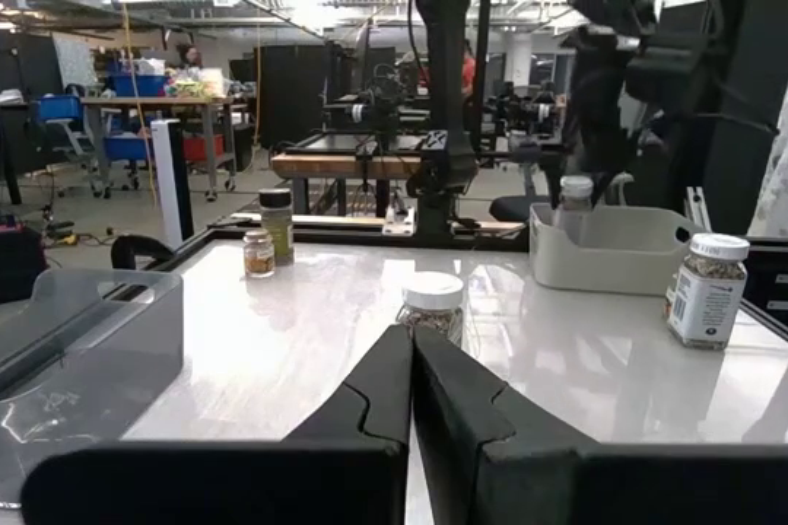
What's the biggest dimension of the spice jar at pixel (712, 271)? Report lengths in millimetres. Return JSON.
Answer:
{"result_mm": 114}
The white-lidded jar at pixel (574, 210) to the spice jar at pixel (712, 271), how far? Report lengths in millimetres. Return JSON.
Answer:
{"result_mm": 173}
What's the z-distance of the white-lidded jar at pixel (574, 210) from the camera? Report lengths in millimetres. Return JSON.
Answer:
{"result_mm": 585}
